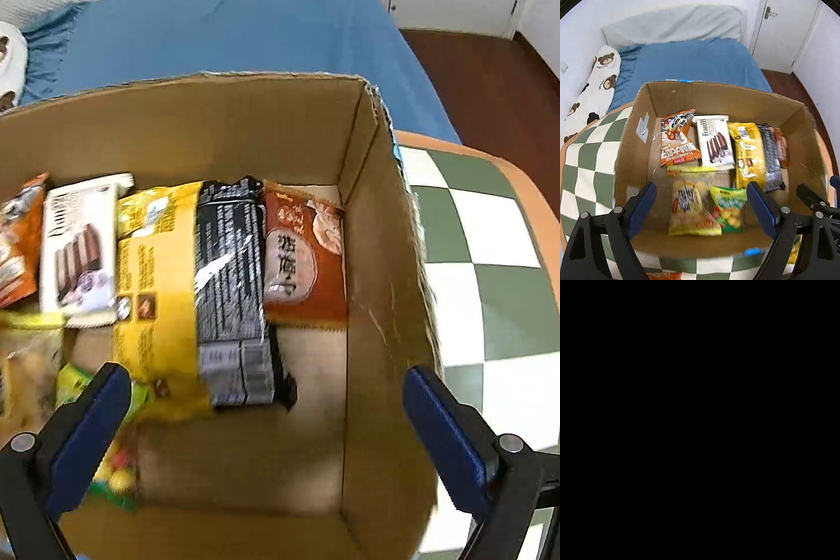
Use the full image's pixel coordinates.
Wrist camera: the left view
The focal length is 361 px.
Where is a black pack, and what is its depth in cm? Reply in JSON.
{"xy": [230, 292], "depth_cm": 20.0}
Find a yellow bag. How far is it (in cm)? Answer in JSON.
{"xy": [157, 298], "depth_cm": 20.1}
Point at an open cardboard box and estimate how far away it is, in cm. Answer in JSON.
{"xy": [384, 292], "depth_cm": 17.2}
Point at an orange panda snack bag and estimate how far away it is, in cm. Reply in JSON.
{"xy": [12, 250], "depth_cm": 21.1}
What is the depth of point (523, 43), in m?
1.294
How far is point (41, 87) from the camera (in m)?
0.863
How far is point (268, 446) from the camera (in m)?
0.202
